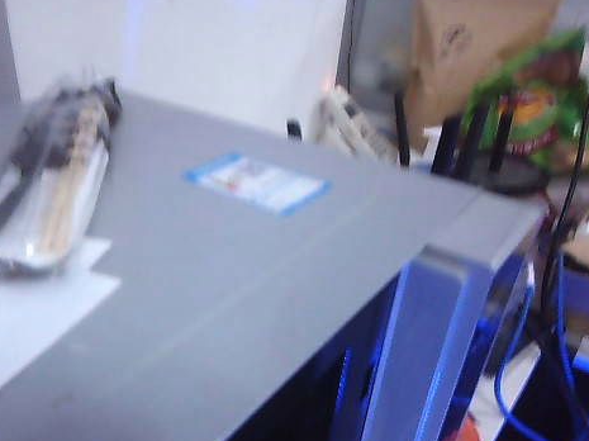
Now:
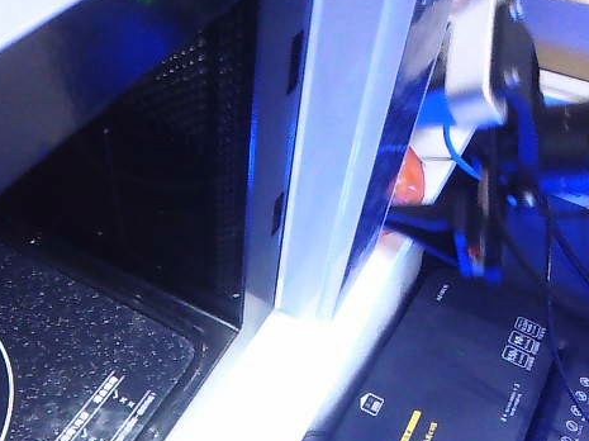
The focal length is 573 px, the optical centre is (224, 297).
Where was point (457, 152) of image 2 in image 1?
[508, 407]
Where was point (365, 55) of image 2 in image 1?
[425, 380]
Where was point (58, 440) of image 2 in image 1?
out of view
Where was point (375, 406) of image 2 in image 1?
out of view
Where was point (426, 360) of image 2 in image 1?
out of view
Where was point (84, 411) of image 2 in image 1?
out of view
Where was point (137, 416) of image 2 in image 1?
out of view
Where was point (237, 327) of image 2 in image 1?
out of view
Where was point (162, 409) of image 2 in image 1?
out of view
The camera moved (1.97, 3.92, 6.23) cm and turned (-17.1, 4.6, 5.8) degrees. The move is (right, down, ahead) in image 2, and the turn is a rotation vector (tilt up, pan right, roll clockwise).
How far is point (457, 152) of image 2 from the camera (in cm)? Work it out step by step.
Match in image 1: (508, 407)
Lens distortion: small
With the camera's turn undone = (508, 407) rotated by (17.1, -4.6, -5.8) degrees = (452, 208)
Disparity in y = 208 - 152 = 56 px
Pixels from centre = 208 - 297 = -89 px
Depth = (focal length × move down - pixels from centre × move ahead) / disparity = (573 × 3.92 - (-89) × 6.23) / 56 = (2246.16 - (-554.47)) / 56 = 2800.63 / 56 = 50.0 cm
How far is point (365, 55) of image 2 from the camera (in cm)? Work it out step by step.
Match in image 1: (425, 380)
Lens distortion: small
With the camera's turn undone = (425, 380) rotated by (17.1, -4.6, -5.8) degrees = (374, 190)
Disparity in y = 190 - 55 = 135 px
Pixels from centre = 190 - 297 = -107 px
Depth = (focal length × move down - pixels from centre × move ahead) / disparity = (573 × 3.92 - (-107) × 6.23) / 135 = (2246.16 - (-666.61)) / 135 = 2912.77 / 135 = 21.6 cm
